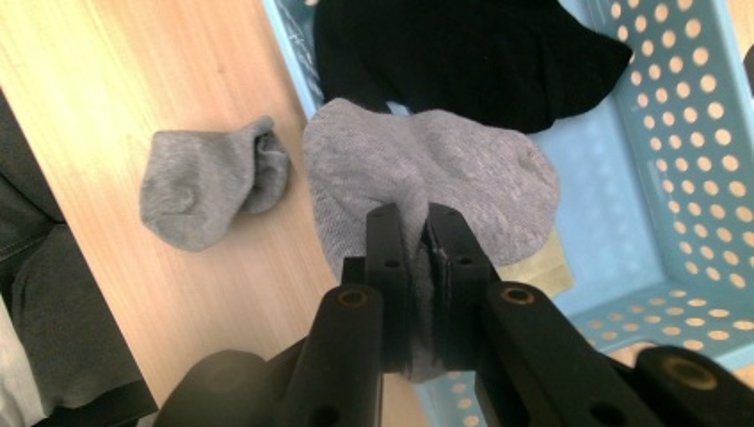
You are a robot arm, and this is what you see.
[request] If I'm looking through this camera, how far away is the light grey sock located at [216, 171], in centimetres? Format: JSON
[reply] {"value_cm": 25.0}
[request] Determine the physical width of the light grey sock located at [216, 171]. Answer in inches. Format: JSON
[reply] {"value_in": 3.8}
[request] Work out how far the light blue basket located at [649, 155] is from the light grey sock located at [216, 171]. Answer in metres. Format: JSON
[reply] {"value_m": 0.293}
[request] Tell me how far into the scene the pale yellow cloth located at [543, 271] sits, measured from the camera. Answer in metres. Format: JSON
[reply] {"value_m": 0.281}
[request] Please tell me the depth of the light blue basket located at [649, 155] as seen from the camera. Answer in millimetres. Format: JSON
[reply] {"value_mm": 264}
